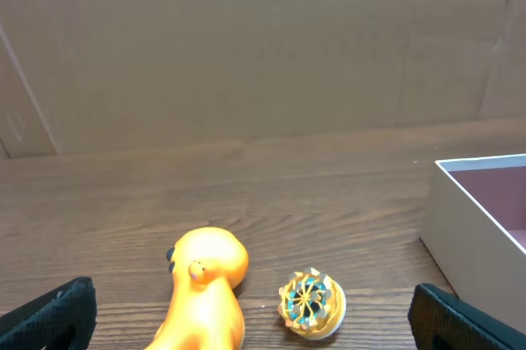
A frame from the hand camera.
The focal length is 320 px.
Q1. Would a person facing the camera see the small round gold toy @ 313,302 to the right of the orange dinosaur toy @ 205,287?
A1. no

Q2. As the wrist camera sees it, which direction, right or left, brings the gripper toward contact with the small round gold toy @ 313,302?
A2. right

